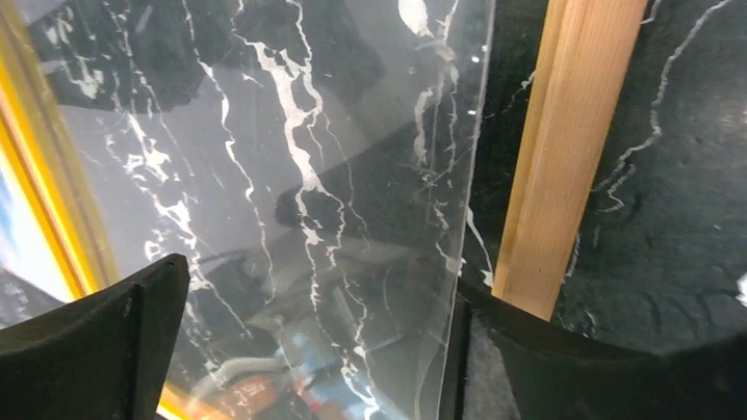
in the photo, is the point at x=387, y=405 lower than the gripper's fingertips Yep.
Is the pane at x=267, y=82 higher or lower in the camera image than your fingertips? Higher.
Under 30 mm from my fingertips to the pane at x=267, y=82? Nope.
